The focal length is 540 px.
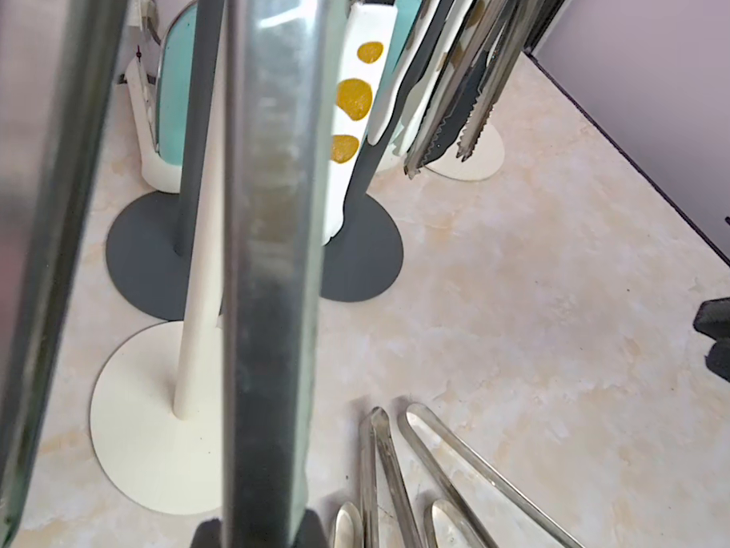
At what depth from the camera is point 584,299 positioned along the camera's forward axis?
60.9cm

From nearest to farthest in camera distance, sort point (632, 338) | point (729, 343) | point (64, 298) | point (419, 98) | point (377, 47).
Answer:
point (64, 298) → point (377, 47) → point (729, 343) → point (419, 98) → point (632, 338)

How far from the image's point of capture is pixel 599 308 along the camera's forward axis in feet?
2.00

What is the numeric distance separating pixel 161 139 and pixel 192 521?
291mm

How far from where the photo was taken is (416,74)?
32.0cm

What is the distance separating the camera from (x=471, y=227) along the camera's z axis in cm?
61.0

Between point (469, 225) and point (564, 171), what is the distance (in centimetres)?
18.1

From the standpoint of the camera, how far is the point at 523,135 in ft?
2.41

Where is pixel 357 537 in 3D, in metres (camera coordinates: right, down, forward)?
(-0.009, 0.172, 0.391)

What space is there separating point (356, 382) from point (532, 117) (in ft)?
1.53

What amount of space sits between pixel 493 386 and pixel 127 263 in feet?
1.10

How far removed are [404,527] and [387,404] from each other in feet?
0.29

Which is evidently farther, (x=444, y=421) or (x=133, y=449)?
(x=444, y=421)

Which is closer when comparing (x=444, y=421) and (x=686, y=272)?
(x=444, y=421)

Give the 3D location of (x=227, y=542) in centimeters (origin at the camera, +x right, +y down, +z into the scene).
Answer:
(-1.8, 3.2, 6.8)

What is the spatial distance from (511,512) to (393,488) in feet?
0.33

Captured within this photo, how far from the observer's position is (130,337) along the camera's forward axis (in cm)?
40.4

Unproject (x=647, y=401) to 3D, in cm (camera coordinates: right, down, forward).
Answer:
(24.7, 10.7, 56.4)

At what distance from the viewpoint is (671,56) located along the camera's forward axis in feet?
2.58

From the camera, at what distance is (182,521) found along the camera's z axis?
0.35m

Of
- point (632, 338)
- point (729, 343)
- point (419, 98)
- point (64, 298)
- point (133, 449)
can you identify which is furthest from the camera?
point (632, 338)

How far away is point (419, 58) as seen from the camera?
1.032ft

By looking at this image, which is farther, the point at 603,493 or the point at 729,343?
the point at 603,493
